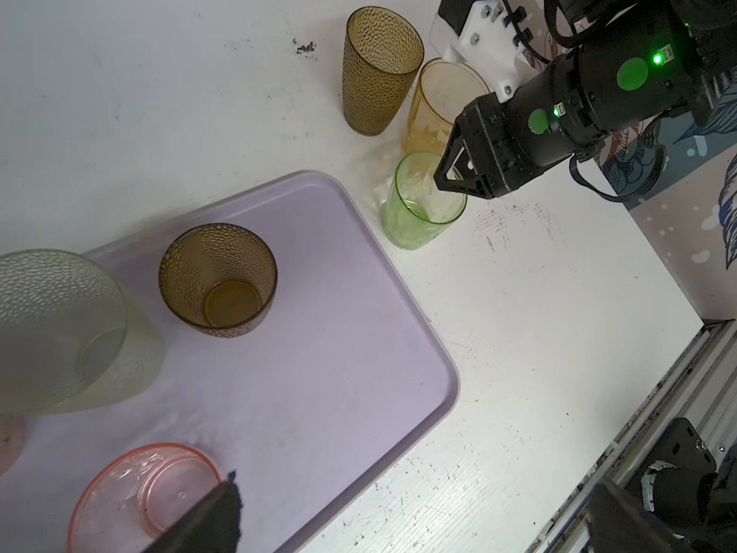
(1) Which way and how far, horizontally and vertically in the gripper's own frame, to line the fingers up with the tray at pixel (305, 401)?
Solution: 3.6 in to the left, 5.2 in down.
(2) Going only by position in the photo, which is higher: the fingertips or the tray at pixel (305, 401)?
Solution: The tray at pixel (305, 401).
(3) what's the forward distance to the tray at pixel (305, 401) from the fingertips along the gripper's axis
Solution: 7.1 in.
